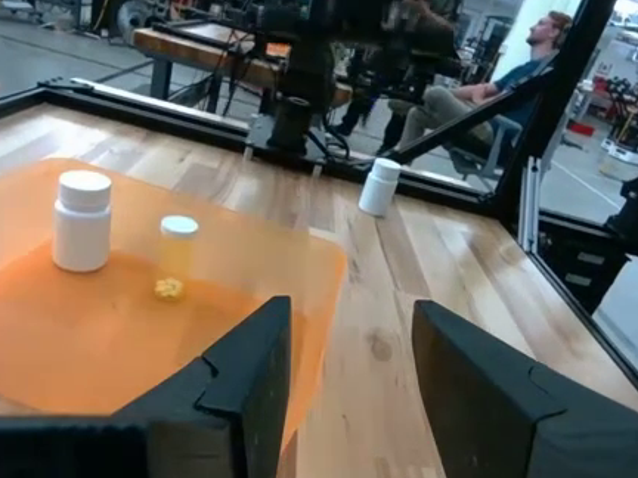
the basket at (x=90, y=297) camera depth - 0.357 m
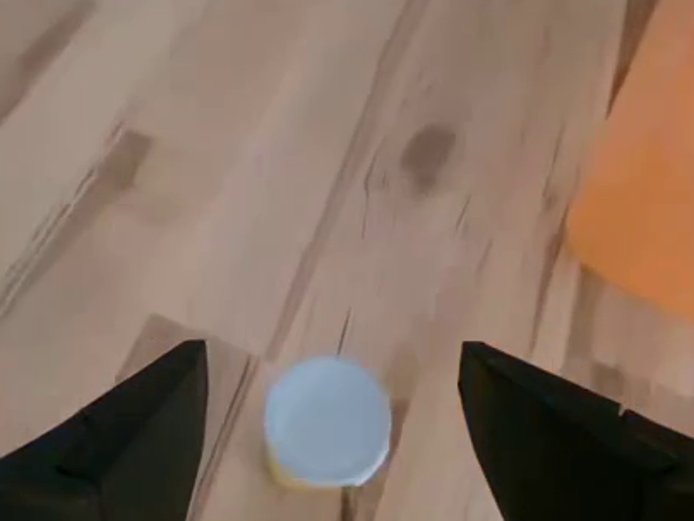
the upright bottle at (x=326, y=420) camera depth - 0.112 m
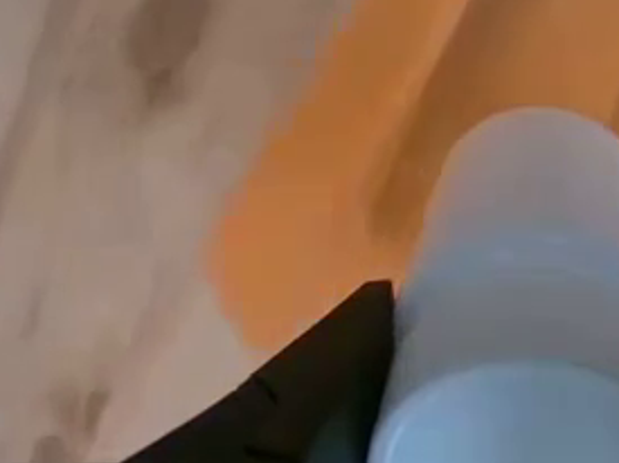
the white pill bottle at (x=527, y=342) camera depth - 0.075 m
